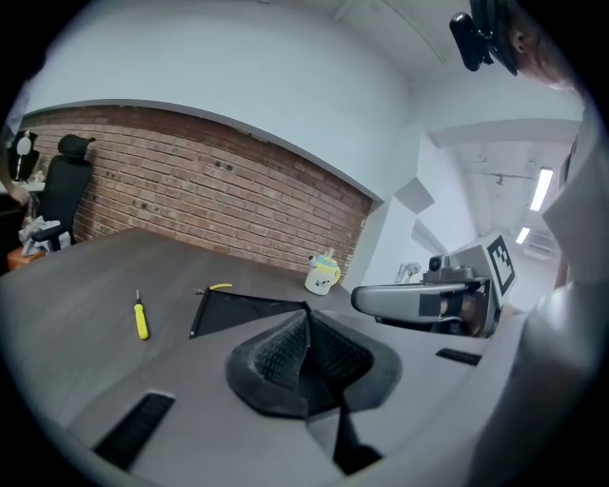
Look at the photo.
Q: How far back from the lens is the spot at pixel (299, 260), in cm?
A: 98.4 centimeters
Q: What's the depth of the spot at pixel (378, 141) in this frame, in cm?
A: 87.4 centimeters
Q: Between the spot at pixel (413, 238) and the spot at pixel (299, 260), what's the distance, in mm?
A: 1339 millimeters
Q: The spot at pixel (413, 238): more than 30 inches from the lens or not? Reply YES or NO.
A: YES
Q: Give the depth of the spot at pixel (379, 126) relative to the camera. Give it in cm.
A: 84.9 centimeters
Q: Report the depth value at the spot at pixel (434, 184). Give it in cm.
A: 89.3 centimeters
